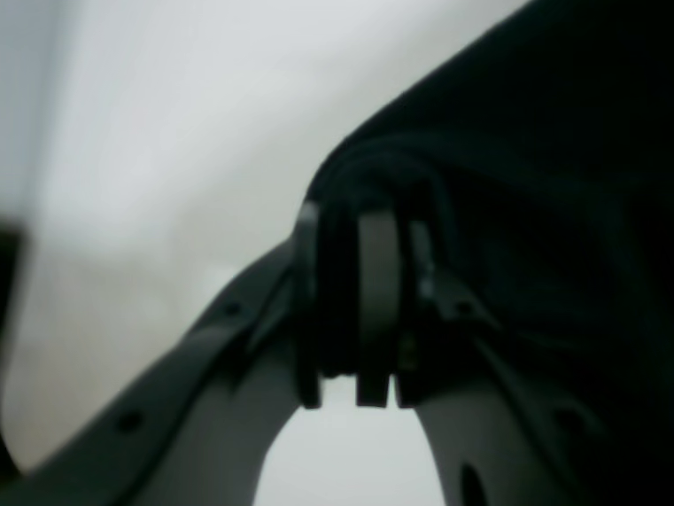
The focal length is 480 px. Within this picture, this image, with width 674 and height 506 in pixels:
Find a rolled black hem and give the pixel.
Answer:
(576, 203)

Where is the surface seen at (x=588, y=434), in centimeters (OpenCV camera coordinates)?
(3.2, 2.3, 5.9)

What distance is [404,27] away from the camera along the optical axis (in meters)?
0.225

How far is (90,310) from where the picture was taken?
0.313 m

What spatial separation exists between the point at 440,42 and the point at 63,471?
0.212 metres

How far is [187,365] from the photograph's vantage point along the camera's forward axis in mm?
71

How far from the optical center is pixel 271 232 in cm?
24.8

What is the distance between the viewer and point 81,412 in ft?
1.009

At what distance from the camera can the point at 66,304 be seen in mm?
326

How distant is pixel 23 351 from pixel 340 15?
31.1 cm

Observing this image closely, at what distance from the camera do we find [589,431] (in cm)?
5.9

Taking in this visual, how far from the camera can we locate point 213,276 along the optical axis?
0.264 m

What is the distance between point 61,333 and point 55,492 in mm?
315

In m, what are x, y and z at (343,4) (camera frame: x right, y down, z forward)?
(0.004, -0.125, 0.244)

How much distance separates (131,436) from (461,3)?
0.217m
